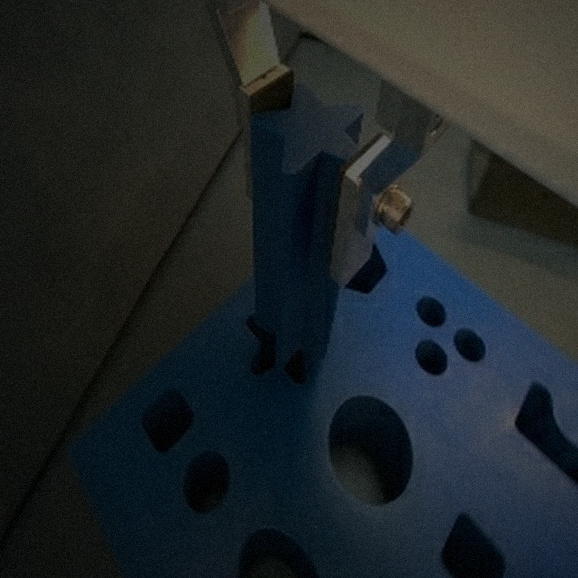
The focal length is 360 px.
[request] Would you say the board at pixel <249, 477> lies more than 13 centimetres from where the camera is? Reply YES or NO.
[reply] YES.
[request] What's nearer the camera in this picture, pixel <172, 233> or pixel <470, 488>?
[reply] Pixel <470, 488> is closer to the camera.
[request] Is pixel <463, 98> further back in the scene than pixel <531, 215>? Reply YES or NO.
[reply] NO.
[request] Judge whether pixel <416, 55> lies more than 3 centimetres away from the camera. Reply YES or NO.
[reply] YES.
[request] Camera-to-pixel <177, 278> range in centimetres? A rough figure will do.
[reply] I'd say 30 centimetres.
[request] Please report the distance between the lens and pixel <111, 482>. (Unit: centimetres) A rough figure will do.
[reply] Somewhere near 17 centimetres.
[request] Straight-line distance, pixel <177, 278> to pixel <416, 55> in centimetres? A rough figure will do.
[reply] 25 centimetres or so.
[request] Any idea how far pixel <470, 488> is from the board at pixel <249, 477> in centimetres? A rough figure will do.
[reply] Approximately 11 centimetres.
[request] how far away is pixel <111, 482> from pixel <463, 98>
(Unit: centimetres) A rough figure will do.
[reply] I get 18 centimetres.
